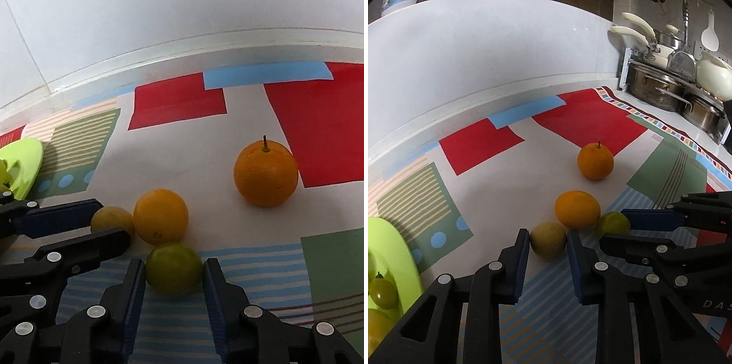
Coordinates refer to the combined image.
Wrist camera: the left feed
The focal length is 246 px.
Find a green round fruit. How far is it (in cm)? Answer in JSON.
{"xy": [173, 270], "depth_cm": 11.1}
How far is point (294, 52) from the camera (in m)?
0.236
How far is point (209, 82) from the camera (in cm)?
25.7
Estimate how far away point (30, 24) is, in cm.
23.4
